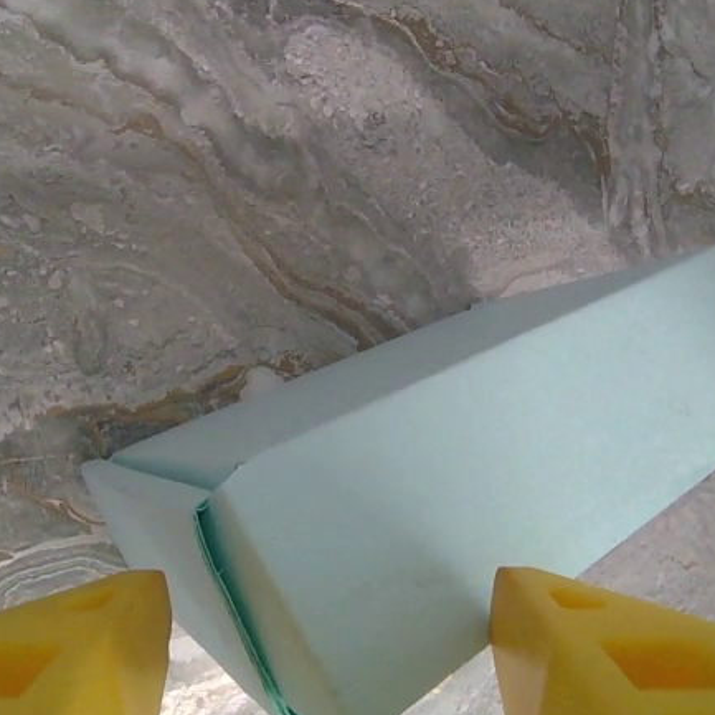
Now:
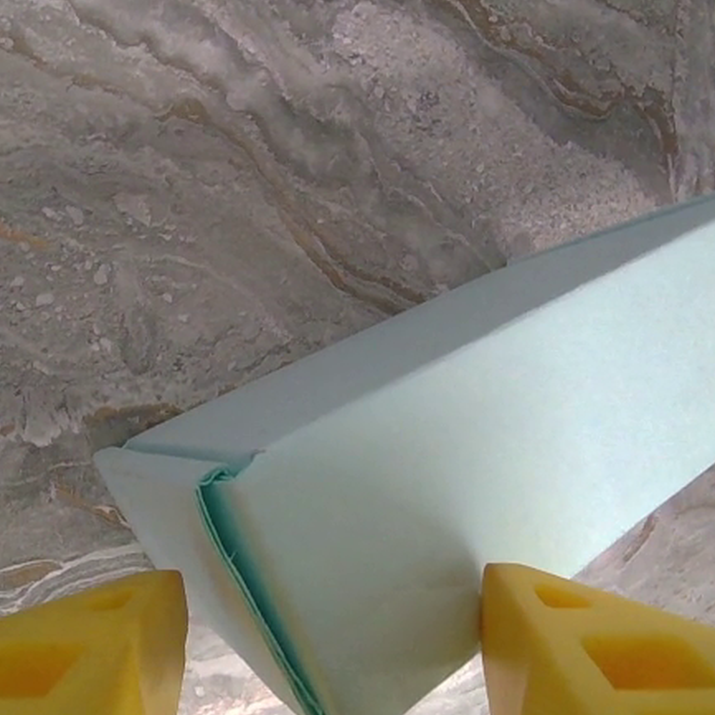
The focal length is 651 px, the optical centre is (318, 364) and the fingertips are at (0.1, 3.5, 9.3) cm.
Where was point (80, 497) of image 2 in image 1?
[31, 491]
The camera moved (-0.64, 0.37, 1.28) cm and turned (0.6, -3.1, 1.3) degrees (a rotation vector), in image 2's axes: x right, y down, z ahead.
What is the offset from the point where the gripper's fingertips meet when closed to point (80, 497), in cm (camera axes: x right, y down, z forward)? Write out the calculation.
In image 1: (31, 491)
Lens distortion: small
Without the rotation = (31, 491) rotated by (-0.6, 3.1, -1.3) degrees = (75, 501)
Disparity in x = 75 - 80 = -5 px, too small to triangulate
Depth by eye ≈ 16.6 cm
Right of the camera = (x - centre x) × depth / focal length = (80 - 318) × 16.6 / 651 = -6.1 cm
Down from the camera = (y - centre y) × depth / focal length = (497 - 364) × 16.6 / 651 = 3.4 cm
Offset = (right, down, depth) - fingertips = (-6.1, 3.4, 16.6) - (0.1, 3.5, 9.3) = (-6.2, -0.1, 7.3) cm
Between the fingers? no
